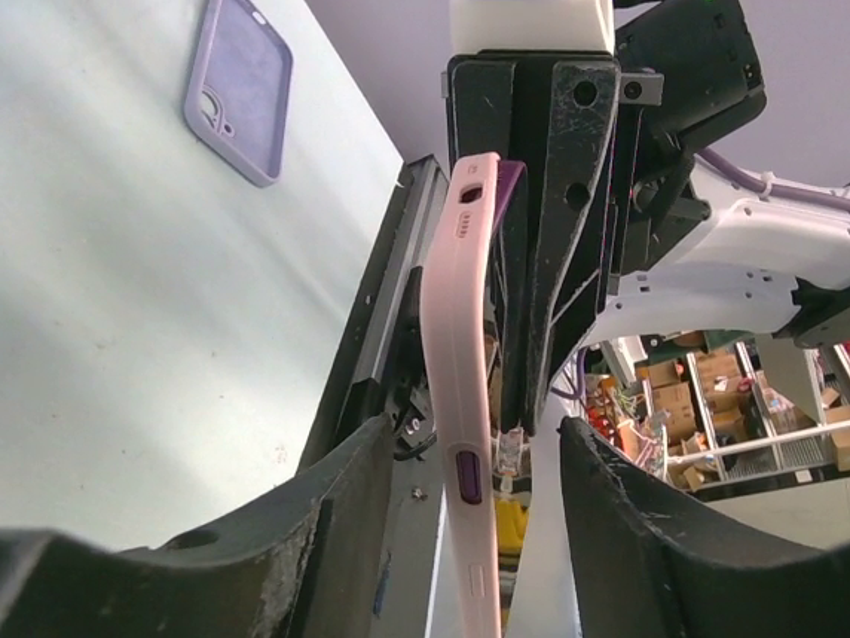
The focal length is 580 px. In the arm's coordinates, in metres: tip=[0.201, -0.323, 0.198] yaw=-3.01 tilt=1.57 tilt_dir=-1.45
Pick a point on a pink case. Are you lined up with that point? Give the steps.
Pink case: pixel (456, 259)
Where the gripper would land if it went straight down: (31, 553)
Error right in the image ~ -0.042 m (measured in the arm's xy plane; from this camera angle, the point appears right of the landing spot)
Error up in the image ~ 0.012 m
Image right, in the arm's axes = (cos(yaw), sin(yaw)) = (cos(-3.01), sin(-3.01)) = (-0.991, -0.131)
Image up, in the arm's axes = (-sin(yaw), cos(yaw)) = (0.131, -0.991)
Move = error right * image right + error up * image up = -0.042 * (-0.991, -0.131) + 0.012 * (0.131, -0.991) = (0.043, -0.006) m
New position = tip + move = (0.201, -0.323) + (0.043, -0.006) = (0.244, -0.329) m
Distance to move = sqrt(0.043**2 + (-0.006)**2) = 0.043 m
Lined up (within 0.02 m)? 0.043 >= 0.02, so no
